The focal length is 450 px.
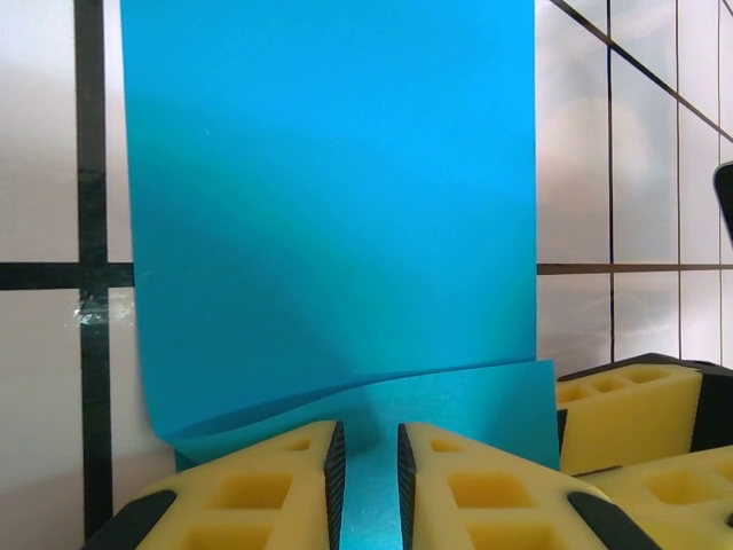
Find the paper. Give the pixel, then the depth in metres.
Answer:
[332, 195], 0.099 metres

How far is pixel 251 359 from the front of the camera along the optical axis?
3.38 inches

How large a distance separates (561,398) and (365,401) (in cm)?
7.2

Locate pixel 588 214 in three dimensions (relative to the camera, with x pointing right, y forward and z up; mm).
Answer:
(91, 184, 26)

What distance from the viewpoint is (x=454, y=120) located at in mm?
126

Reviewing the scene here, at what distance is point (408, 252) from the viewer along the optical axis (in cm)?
11.2

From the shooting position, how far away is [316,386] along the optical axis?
9.5 centimetres

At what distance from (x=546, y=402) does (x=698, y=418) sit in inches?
1.79

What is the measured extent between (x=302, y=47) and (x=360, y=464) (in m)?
0.090

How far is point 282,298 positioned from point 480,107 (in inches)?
3.40

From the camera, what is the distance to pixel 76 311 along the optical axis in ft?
0.225

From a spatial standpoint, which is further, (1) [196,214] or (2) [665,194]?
(2) [665,194]

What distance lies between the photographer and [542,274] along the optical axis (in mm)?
160

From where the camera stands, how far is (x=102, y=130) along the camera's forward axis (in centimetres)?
7.1

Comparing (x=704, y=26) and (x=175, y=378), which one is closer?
(x=175, y=378)

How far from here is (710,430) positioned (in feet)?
0.418

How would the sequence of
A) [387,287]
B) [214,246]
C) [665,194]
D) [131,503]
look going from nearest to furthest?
[131,503] → [214,246] → [387,287] → [665,194]

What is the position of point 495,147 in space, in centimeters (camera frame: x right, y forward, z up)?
(4.0, 13.7, 4.0)
